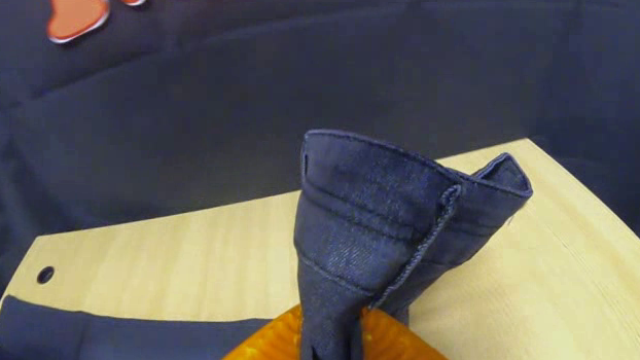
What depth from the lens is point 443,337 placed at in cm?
27.2

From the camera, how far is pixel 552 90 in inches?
17.87

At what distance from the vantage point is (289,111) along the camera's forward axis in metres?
0.456

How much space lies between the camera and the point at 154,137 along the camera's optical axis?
0.461m

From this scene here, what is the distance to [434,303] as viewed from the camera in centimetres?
31.1

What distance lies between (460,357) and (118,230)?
60.4 cm

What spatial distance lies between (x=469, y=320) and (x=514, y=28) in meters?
0.439

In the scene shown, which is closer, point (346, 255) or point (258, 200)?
point (346, 255)

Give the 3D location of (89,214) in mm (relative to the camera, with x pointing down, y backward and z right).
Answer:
(86, -559, -476)

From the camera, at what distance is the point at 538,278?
0.967 feet

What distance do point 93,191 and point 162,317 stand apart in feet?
1.097

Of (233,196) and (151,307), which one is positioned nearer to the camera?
(151,307)

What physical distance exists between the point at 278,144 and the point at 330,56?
6.80 inches

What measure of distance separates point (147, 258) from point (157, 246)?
35 mm

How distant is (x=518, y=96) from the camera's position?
46.3 centimetres

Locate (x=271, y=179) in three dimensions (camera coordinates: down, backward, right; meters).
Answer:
(-0.001, -0.543, -0.081)

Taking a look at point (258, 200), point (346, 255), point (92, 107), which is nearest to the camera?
point (346, 255)

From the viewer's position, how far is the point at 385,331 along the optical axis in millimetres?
111

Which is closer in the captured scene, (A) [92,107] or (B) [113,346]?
(B) [113,346]

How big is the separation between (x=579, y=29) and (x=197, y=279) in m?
0.733

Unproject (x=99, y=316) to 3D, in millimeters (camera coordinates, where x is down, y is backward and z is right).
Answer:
(214, -341, -300)

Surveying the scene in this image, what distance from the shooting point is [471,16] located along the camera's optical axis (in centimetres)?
36.1

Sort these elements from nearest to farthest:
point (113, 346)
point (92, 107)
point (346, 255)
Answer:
1. point (346, 255)
2. point (113, 346)
3. point (92, 107)
